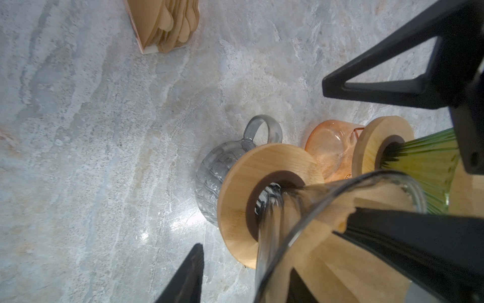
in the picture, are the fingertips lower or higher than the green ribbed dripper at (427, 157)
Lower
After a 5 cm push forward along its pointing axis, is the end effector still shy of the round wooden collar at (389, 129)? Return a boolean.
True
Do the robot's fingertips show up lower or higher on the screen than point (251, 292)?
Higher
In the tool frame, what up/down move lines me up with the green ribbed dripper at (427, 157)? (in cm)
up 2.0
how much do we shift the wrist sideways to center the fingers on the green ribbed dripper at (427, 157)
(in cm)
right 16.7
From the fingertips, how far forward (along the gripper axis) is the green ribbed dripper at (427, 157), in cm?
6.8
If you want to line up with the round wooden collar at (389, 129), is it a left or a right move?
right
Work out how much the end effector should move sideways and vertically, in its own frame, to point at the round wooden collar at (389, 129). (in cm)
right 17.2; up 2.6
